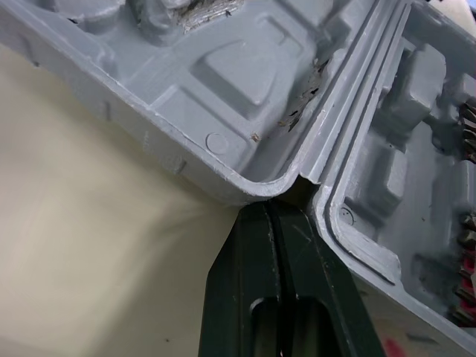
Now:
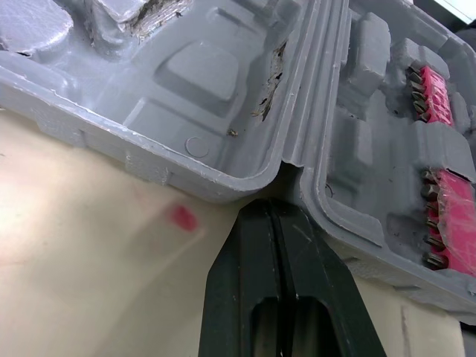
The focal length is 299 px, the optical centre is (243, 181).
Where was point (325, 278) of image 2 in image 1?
on the gripper
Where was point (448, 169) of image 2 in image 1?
out of view
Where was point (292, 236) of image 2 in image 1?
on the gripper
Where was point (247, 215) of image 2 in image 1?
on the gripper
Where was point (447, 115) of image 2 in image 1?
out of view
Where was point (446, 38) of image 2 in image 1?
out of view
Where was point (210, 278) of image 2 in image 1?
on the gripper
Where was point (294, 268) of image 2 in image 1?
on the gripper
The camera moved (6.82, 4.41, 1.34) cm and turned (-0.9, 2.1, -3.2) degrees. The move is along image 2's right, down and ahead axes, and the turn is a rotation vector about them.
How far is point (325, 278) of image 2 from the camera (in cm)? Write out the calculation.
In image 1: it moves with the camera, so can't triangulate
Estimated depth ~ 6.1 cm
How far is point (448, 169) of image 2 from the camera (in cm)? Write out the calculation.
In image 1: out of view, so can't triangulate
Estimated depth ~ 12.5 cm
